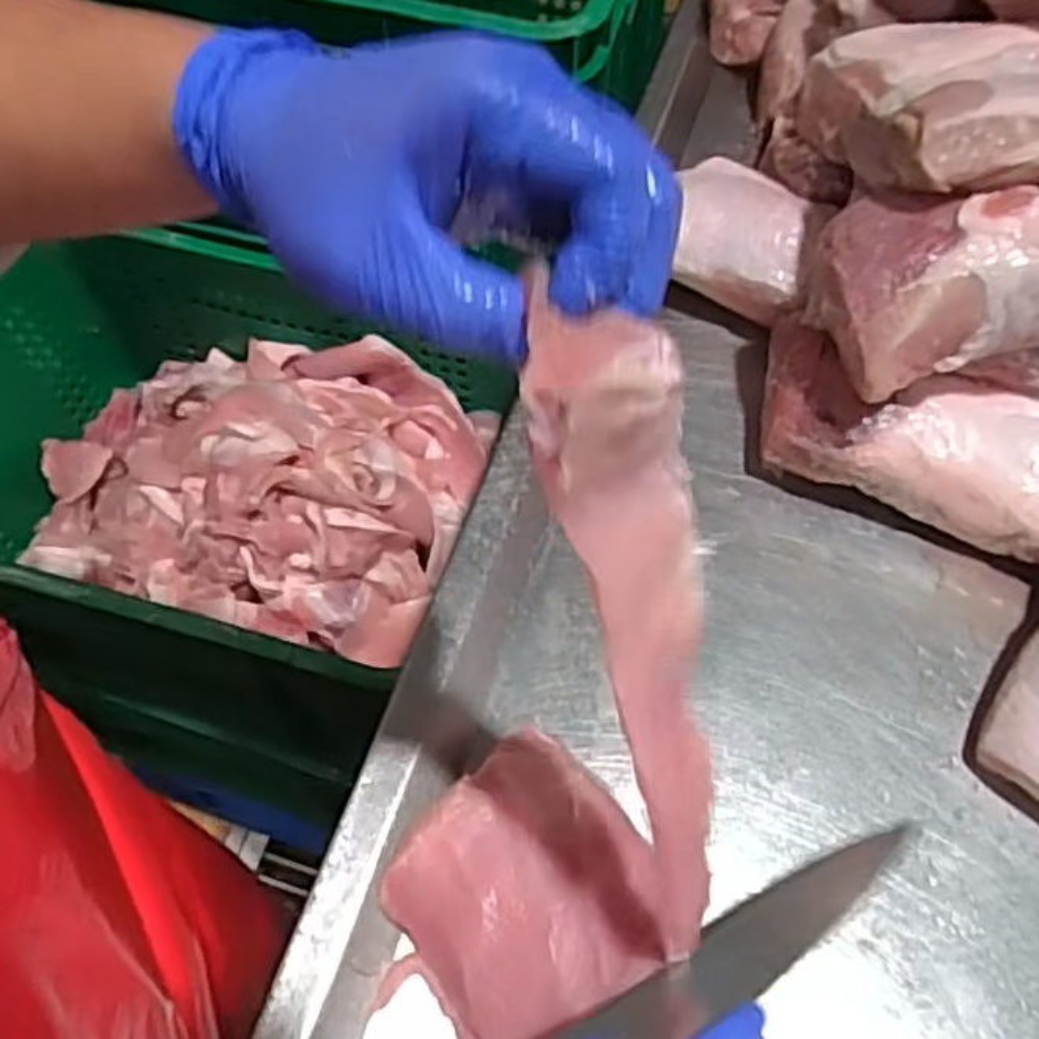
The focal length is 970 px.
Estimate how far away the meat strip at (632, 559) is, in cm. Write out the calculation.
Edges: (610, 314), (671, 961)
Physical size ≈ 22.2 cm
Size in the image = √((671 − 610)² + (961 − 314)²) = 650 px
Distance from the camera = focal length × physical size / size in the image = 970 × 22.2 / 650 = 33.1 cm
